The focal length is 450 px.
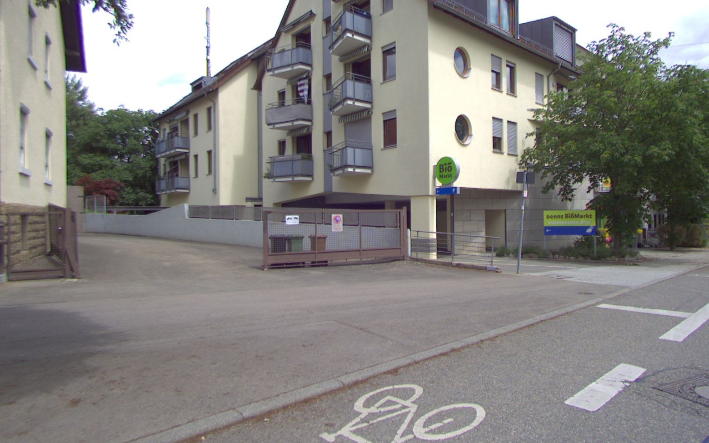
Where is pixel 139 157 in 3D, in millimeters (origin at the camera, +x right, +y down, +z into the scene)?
(-17445, -5033, 36829)

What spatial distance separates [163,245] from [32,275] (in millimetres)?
7599

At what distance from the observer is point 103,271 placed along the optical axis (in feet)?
39.1

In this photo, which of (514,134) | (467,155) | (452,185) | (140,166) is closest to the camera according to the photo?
(452,185)

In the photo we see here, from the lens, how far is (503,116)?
20.6 metres

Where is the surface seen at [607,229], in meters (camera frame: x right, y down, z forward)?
(11.37, 0.33, 20.07)

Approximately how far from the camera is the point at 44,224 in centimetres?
1403

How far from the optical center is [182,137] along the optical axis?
31805 mm

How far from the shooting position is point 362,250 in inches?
550

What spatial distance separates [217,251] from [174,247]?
7.10 feet

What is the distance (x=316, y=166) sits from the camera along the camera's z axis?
23.0m

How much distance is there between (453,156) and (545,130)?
21.1ft

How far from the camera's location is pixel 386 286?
33.5 ft

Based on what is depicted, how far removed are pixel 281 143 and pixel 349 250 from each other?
1404 cm

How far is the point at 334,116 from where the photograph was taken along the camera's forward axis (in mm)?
21786

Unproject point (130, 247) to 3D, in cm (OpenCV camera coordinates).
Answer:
(-835, 92, 1702)

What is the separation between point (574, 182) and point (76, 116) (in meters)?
39.4

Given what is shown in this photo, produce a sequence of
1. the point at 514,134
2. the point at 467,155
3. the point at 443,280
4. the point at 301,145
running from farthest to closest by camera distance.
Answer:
the point at 301,145 → the point at 514,134 → the point at 467,155 → the point at 443,280

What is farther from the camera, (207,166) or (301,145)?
(207,166)

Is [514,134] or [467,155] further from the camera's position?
[514,134]

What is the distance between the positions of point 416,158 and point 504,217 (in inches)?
264

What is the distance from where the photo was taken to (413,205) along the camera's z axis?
18065mm
